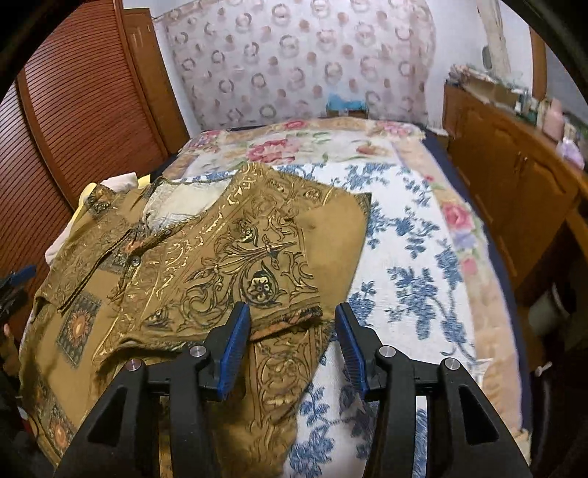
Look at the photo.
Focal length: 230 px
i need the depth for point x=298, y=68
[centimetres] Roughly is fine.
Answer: 140
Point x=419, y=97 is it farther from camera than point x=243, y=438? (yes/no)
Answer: Yes
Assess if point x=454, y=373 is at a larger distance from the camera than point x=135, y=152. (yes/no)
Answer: No
